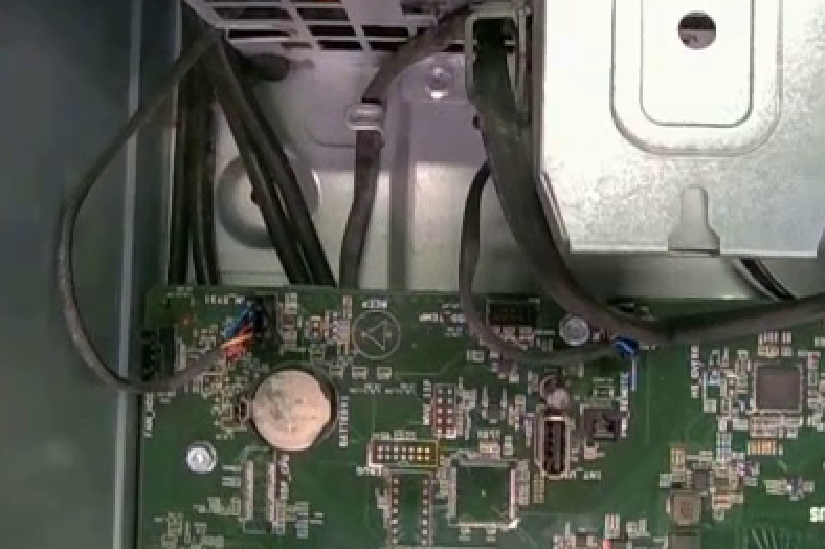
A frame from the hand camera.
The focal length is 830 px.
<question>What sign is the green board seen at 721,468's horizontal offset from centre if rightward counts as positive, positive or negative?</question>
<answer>positive</answer>
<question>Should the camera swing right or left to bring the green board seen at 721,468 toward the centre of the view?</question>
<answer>right</answer>
